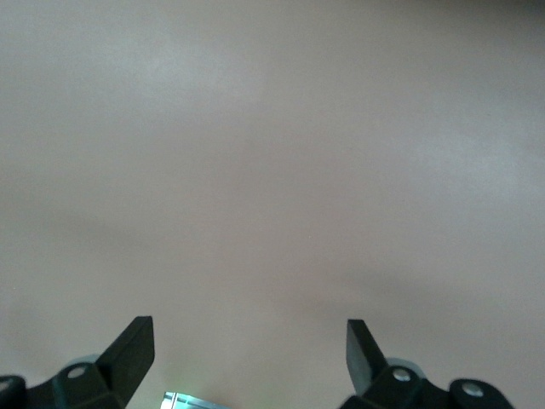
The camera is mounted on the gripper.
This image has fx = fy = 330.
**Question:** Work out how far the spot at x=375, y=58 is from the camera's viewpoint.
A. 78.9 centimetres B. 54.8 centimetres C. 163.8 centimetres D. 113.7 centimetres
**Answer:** B

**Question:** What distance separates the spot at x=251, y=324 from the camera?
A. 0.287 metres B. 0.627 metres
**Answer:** B

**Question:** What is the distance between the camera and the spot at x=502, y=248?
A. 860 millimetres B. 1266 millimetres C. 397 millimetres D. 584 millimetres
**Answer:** D

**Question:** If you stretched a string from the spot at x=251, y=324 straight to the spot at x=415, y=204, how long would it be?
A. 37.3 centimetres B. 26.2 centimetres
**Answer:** A

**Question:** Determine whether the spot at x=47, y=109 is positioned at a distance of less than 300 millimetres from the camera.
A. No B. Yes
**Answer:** A

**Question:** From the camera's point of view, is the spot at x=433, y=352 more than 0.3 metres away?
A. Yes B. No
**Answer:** A

